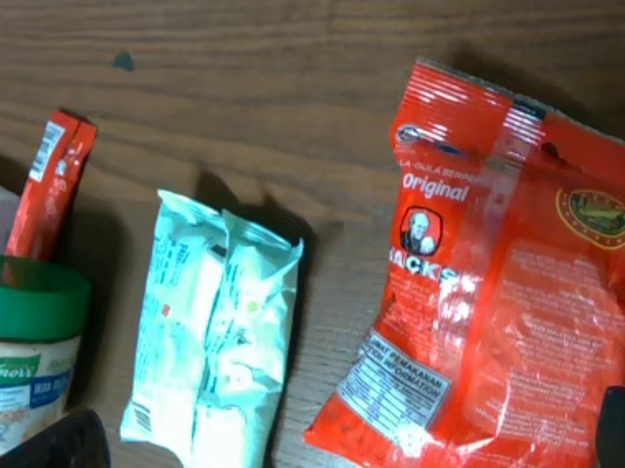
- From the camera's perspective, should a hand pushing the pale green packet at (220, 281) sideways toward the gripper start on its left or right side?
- Left.
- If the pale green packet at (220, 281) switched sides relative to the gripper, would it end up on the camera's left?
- No.
